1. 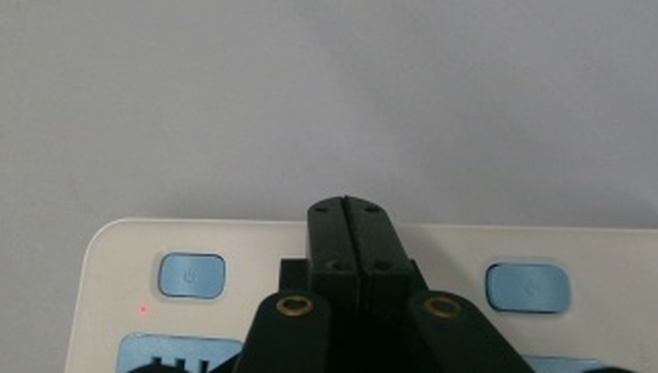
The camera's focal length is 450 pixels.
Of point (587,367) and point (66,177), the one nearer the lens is point (587,367).
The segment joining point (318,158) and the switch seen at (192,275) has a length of 5.9 centimetres.
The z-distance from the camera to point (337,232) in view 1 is 8.9 centimetres.
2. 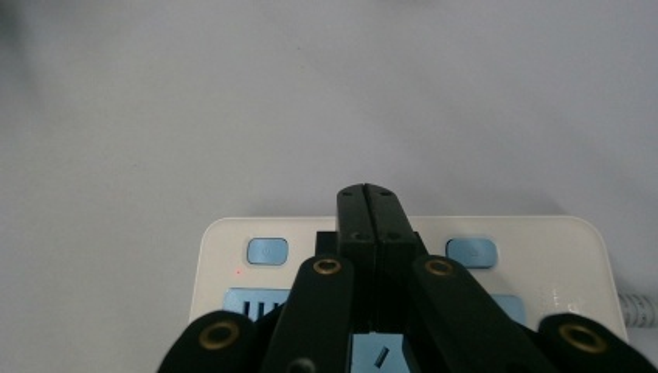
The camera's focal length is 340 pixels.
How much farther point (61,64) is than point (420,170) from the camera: 7.2 centimetres.
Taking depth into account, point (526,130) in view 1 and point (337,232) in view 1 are 8.9 centimetres apart.
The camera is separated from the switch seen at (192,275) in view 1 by 11.3 centimetres.
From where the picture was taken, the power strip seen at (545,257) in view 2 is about 12.5 centimetres away.
